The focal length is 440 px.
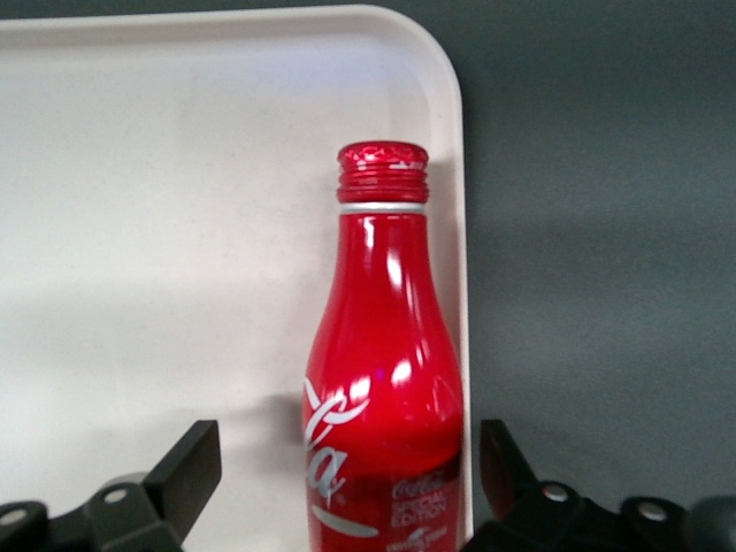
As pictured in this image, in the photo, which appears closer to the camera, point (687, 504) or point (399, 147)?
point (399, 147)

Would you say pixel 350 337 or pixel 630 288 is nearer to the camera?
pixel 350 337

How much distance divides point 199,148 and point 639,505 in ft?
0.568

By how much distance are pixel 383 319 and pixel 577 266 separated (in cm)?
8.7

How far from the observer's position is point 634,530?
8.5cm

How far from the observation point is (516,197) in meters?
0.172

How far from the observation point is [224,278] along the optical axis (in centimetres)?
17.2

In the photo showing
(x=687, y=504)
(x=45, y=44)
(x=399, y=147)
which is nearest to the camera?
(x=399, y=147)

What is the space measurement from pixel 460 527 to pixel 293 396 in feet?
0.277

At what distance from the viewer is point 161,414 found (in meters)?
0.176

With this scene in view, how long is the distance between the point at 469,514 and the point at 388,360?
89mm

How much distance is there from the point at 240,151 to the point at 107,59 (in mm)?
60

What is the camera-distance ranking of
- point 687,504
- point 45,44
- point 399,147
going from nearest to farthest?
point 399,147, point 45,44, point 687,504

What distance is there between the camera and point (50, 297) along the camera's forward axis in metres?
0.172

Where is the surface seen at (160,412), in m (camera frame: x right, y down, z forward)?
(-0.085, 0.054, 0.176)

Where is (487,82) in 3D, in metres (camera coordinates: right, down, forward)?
(0.043, -0.074, 0.168)

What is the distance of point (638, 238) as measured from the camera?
0.173 metres

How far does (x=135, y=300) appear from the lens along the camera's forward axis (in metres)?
0.173

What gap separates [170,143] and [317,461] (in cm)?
12.8

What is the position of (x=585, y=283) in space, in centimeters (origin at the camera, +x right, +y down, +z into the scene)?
(8.4, 0.3, 17.5)

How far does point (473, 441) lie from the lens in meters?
0.179

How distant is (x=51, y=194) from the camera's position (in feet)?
0.555
